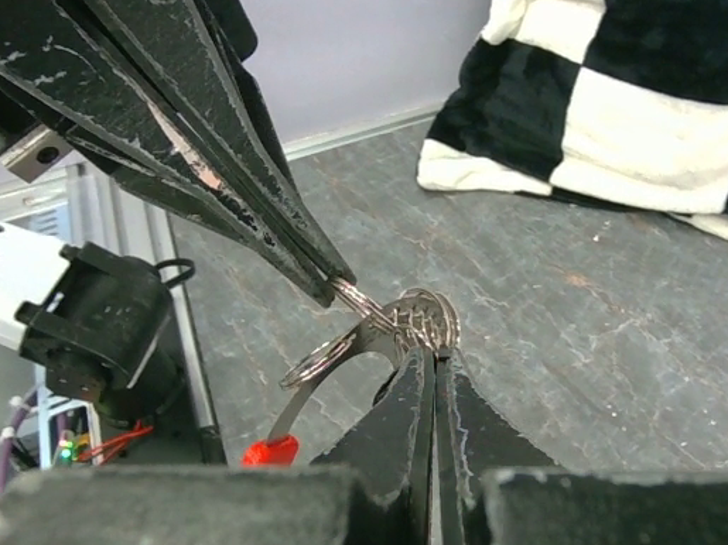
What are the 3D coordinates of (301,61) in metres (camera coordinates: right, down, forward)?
(-0.065, -0.232, 0.692)

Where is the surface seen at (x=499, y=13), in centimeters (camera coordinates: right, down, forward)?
(13.1, -24.7, 57.6)

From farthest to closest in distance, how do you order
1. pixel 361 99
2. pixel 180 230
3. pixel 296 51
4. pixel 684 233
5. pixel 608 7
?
pixel 361 99, pixel 296 51, pixel 180 230, pixel 684 233, pixel 608 7

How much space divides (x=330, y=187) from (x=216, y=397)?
24.8 cm

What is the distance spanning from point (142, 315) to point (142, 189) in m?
0.250

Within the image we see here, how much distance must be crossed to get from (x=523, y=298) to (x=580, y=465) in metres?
0.156

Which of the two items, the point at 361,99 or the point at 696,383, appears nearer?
the point at 696,383

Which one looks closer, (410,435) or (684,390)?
(410,435)

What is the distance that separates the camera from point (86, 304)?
0.399 metres

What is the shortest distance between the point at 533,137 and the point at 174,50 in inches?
20.01

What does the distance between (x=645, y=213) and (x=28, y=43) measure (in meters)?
0.569

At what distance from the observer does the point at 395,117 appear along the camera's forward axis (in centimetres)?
71.7

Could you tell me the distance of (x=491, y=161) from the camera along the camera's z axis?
0.620 m

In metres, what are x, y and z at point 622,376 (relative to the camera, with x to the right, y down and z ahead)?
(0.212, 0.085, 0.475)

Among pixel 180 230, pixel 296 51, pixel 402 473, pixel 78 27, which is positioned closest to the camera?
pixel 402 473

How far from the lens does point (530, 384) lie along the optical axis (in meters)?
0.481

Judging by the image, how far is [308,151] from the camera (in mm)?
684

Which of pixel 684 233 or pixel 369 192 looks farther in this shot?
pixel 369 192

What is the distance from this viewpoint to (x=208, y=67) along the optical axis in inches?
5.34

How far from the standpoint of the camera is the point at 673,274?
53.0 cm

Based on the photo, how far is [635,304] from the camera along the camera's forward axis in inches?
20.34

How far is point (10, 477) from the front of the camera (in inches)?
18.99

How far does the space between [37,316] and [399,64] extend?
494 millimetres
